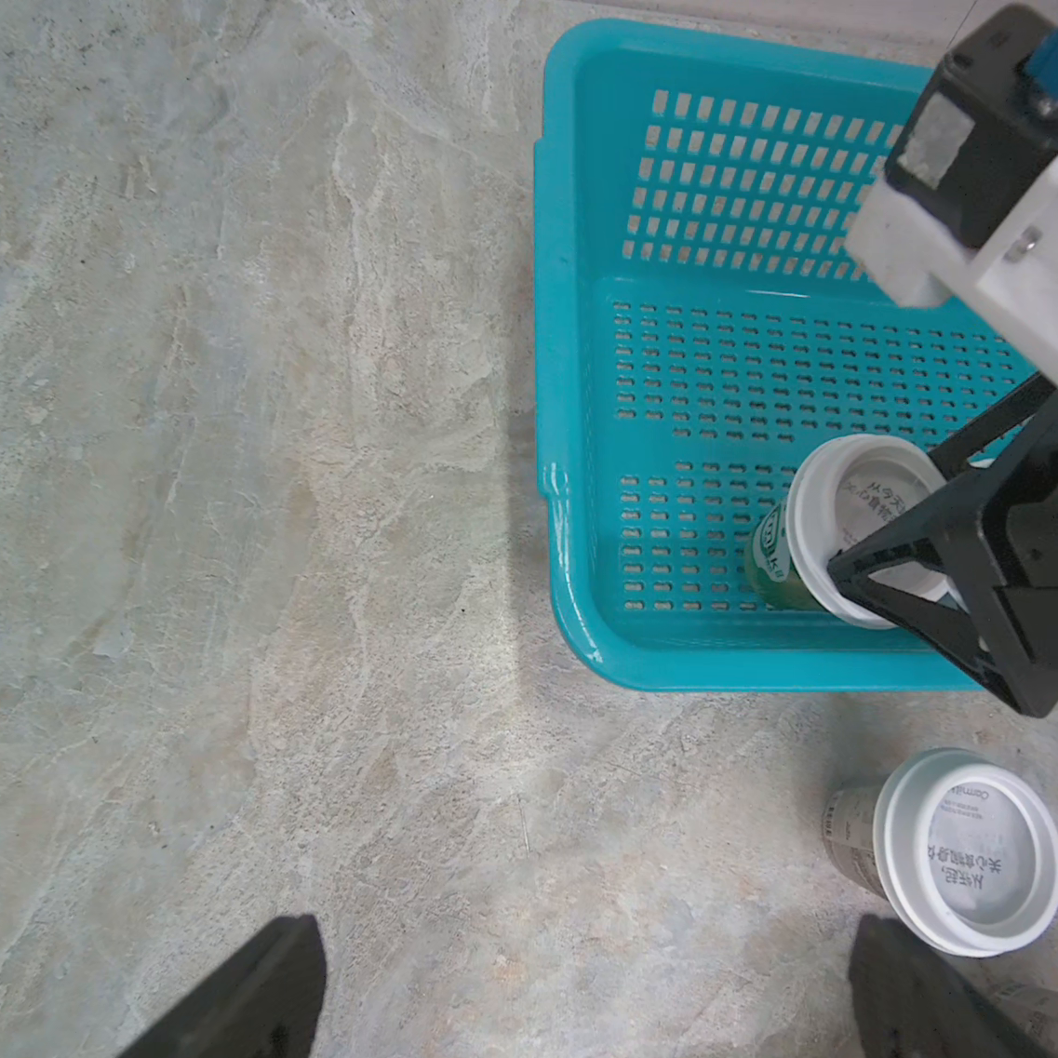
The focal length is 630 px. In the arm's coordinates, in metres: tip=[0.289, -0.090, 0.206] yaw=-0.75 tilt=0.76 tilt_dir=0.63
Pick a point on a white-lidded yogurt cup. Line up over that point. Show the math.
White-lidded yogurt cup: pixel (845, 504)
Going straight down, the gripper lands at: (517, 827)
Gap right in the picture ≈ 0.124 m
Gap up in the picture ≈ 0.119 m
Picture right, in the arm's axes = (cos(yaw), sin(yaw)) = (cos(-0.75), sin(-0.75)) = (0.732, -0.682)
Picture up, in the arm's axes = (-sin(yaw), cos(yaw)) = (0.682, 0.732)
Move = gap right · picture right + gap up · picture up = 0.124 · (0.732, -0.682) + 0.119 · (0.682, 0.732) = (0.172, 0.003) m
Target = tip + move = (0.289, -0.090) + (0.172, 0.003) = (0.461, -0.087) m
Length of the move = √(0.172² + 0.003²) = 0.172 m
Already lined up (within 0.02 m)? 0.172 ≥ 0.02, so no
